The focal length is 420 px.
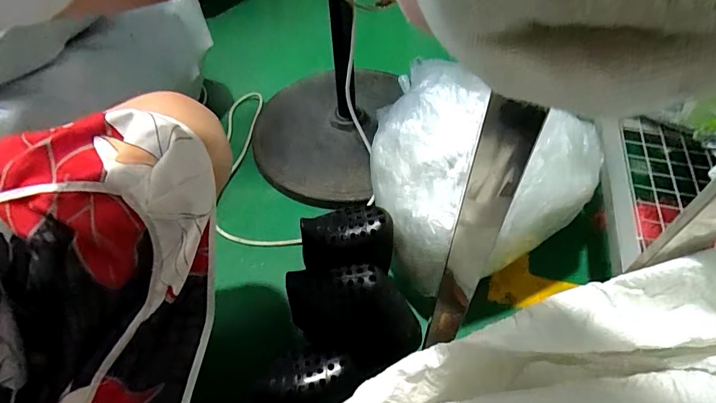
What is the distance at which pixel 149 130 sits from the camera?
358 mm

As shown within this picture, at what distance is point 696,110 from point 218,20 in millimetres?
1108

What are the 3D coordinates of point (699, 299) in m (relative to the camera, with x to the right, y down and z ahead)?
(0.195, 0.056, 0.238)

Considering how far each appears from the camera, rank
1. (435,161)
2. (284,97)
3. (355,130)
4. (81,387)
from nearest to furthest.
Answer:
(81,387), (435,161), (355,130), (284,97)

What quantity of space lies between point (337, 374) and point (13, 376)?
0.302m

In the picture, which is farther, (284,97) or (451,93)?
(284,97)

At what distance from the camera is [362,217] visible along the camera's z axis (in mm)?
547

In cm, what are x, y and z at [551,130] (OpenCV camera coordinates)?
(25.5, -9.4, 55.1)

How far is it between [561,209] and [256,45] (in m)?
0.918

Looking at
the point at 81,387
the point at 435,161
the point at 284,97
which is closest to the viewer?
the point at 81,387

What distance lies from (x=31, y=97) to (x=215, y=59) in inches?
28.22

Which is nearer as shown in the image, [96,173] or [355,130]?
[96,173]

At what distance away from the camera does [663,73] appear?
83 millimetres

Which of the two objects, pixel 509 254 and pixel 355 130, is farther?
pixel 355 130

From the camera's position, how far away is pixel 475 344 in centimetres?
26.5

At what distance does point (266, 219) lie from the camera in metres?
0.772

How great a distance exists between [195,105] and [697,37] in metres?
0.397

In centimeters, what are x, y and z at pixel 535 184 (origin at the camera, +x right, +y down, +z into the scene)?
(22.6, -2.2, 53.2)

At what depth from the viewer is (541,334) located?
253mm

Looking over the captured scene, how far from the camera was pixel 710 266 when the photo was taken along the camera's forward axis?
8.94 inches

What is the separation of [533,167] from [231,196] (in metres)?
0.539

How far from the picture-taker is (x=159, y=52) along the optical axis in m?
0.760

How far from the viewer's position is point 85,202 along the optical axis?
1.156ft
